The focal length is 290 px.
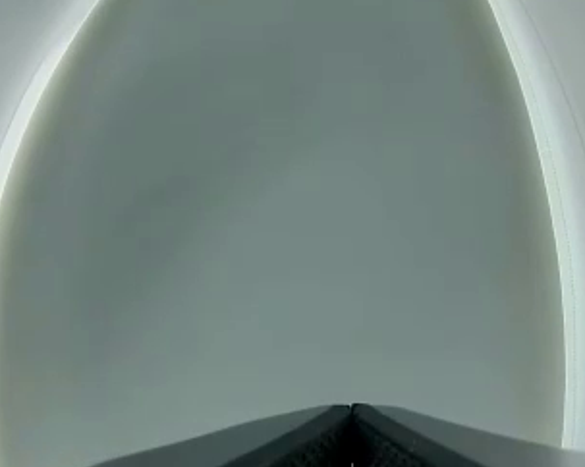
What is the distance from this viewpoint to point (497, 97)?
382mm

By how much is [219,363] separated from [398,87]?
1.390ft

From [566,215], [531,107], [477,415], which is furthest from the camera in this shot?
[531,107]

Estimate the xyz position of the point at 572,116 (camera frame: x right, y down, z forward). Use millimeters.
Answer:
(413, -197, 311)

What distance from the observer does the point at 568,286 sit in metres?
0.288

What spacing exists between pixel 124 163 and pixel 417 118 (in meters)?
0.385

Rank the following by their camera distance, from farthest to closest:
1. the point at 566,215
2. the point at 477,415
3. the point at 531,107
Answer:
the point at 531,107 → the point at 566,215 → the point at 477,415

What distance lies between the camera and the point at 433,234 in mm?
319

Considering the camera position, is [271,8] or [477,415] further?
[271,8]

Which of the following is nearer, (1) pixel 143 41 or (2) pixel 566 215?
(2) pixel 566 215

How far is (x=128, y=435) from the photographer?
27.0 centimetres

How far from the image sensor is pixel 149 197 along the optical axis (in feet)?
1.123

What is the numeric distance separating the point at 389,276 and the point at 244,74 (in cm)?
33.2

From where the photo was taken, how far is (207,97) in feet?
1.249

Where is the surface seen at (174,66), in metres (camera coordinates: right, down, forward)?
(-0.176, -0.241, 0.399)

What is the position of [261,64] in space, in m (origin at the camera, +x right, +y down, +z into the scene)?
(-0.050, -0.239, 0.396)

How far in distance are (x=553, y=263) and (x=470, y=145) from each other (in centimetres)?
20.5

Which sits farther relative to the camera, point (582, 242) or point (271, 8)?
point (271, 8)

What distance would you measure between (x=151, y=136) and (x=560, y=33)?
2.151 ft

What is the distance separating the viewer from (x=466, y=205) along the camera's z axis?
12.92 inches

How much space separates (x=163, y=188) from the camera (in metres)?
0.345

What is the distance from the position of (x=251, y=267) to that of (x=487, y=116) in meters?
0.401

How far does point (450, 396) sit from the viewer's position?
0.265 metres
